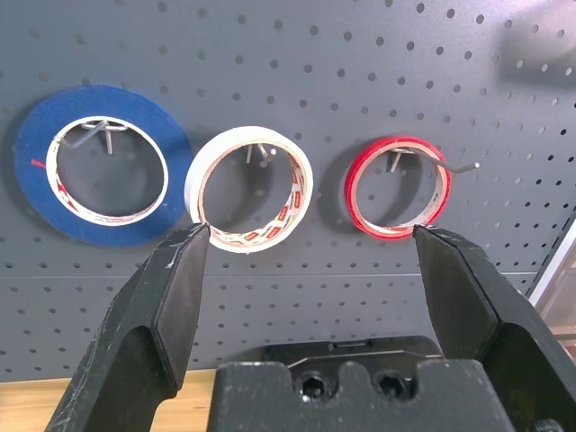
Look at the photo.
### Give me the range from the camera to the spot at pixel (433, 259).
110 mm.

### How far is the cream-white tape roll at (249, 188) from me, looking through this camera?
292 mm.

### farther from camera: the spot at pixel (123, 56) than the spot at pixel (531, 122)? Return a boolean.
False

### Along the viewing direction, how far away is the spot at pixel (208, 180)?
282 mm.

